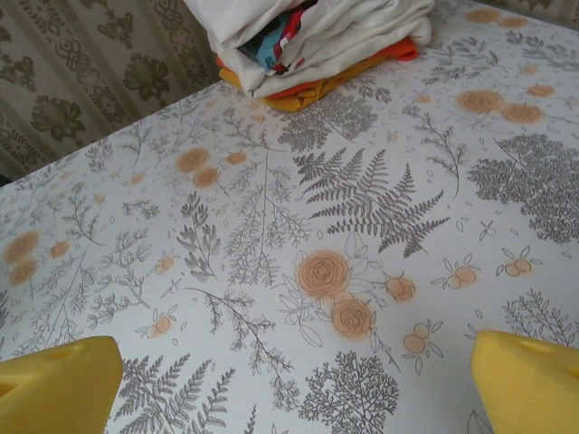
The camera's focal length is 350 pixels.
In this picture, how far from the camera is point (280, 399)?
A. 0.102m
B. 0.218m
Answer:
B. 0.218m
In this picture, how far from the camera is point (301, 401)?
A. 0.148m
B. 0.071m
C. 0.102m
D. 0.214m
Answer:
D. 0.214m
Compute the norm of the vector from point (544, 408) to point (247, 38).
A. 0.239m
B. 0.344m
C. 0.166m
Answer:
B. 0.344m
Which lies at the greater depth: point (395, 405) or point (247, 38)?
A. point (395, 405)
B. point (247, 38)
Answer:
B. point (247, 38)
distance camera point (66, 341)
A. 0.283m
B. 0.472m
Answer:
A. 0.283m
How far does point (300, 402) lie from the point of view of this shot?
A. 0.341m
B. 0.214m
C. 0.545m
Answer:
B. 0.214m
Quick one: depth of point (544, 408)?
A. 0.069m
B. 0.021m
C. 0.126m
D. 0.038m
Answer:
A. 0.069m
